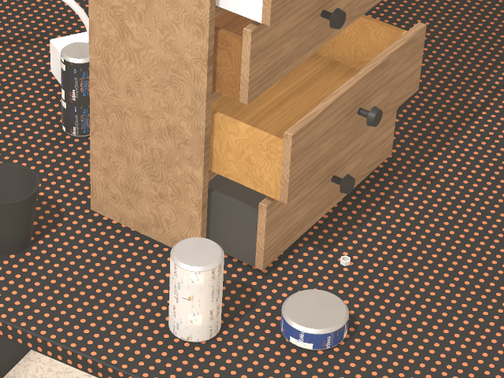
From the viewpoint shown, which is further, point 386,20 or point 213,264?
point 386,20

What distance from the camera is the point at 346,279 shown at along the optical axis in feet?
7.45

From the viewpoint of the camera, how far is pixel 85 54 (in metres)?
2.43

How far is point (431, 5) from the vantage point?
2857 millimetres

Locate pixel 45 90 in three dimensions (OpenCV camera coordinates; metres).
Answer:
(-0.312, -0.149, 2.598)

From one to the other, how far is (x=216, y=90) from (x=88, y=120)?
391 millimetres

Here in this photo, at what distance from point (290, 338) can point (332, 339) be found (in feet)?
0.17

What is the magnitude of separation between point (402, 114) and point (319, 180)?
1.106ft

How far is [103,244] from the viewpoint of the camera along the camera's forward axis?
2305 millimetres

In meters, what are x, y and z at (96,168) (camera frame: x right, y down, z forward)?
(-0.209, -0.027, 2.318)

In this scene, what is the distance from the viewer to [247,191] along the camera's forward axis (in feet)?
7.84

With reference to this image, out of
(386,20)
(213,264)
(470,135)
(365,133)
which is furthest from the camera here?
(386,20)

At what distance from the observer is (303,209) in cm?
229.2

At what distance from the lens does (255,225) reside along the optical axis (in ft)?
7.29

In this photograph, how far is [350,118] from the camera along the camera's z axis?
223.6 centimetres

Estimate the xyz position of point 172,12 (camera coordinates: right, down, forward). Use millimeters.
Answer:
(-96, -215, 2095)

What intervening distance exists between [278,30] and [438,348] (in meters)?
0.45

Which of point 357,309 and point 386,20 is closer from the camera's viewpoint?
point 357,309

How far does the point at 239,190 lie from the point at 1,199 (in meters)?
0.33

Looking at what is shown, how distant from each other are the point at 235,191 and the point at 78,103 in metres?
0.27

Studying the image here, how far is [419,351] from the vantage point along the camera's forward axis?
2.16 m

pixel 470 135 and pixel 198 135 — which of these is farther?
pixel 470 135

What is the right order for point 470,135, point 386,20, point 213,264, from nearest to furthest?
point 213,264 < point 470,135 < point 386,20
